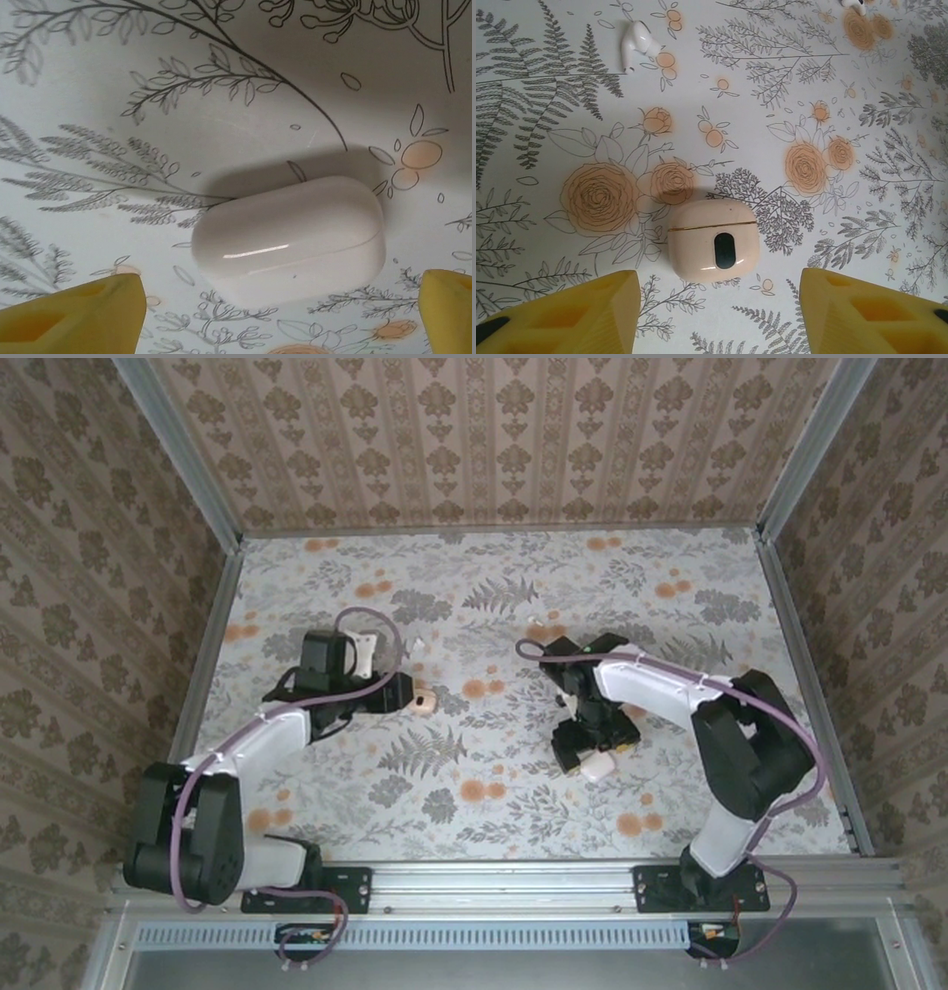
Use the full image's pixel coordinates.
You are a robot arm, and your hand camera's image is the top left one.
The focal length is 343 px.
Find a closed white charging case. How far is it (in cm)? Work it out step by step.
Position in the image: (289, 241)
Edges: (195, 262), (384, 225)
Size in pixels = sqrt((384 - 195)^2 + (262 - 225)^2) = 193 px
Physical size: about 5.8 cm
Depth = focal length * physical size / size in pixels = 343 * 5.8 / 193 = 10.3 cm
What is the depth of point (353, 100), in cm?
9.4
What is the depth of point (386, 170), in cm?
10.9
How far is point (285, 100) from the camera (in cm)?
9.3
